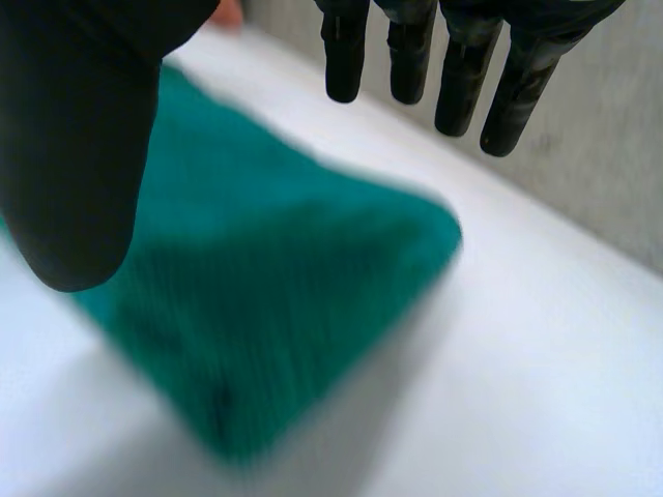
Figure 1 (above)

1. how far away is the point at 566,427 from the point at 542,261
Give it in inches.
8.2
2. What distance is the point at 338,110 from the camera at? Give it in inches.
20.5
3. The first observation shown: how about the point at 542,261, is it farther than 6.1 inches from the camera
Yes
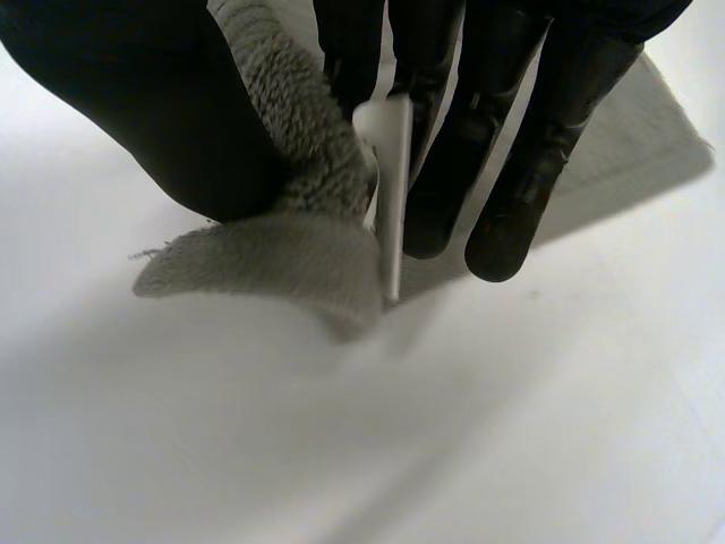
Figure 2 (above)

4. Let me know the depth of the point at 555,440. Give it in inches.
7.5
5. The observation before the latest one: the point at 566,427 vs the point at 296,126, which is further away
point at 296,126
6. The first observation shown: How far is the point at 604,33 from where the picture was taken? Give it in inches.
19.6
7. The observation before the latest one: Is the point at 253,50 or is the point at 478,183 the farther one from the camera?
point at 253,50
